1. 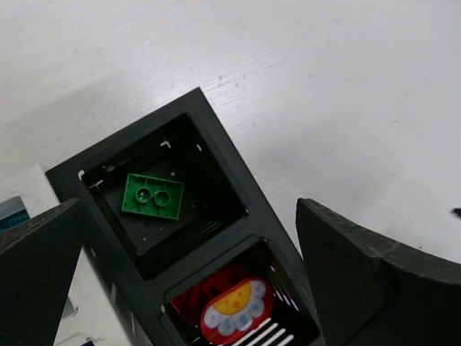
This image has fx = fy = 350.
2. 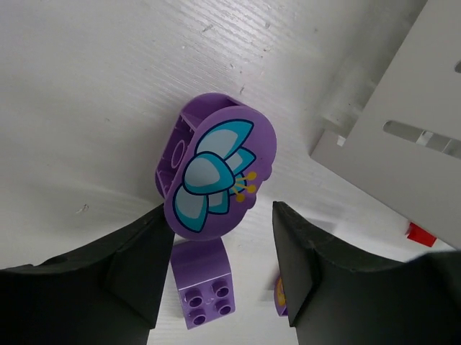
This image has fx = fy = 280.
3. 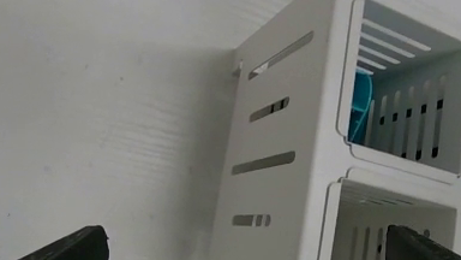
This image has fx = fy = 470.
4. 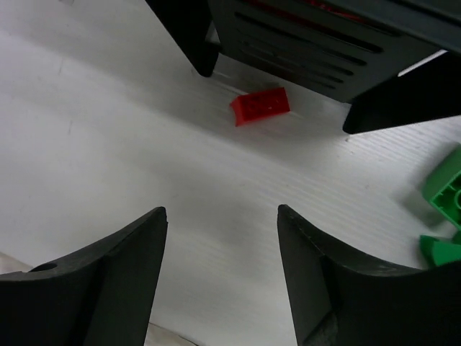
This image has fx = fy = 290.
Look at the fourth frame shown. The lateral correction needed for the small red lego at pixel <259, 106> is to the right.
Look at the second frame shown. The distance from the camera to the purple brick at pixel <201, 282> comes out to 6.1 inches.
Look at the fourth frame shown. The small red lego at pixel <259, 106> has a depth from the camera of 6.9 inches.
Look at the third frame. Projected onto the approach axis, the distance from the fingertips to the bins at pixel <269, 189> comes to 2.6 inches.
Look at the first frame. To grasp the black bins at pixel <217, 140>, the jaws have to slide right.
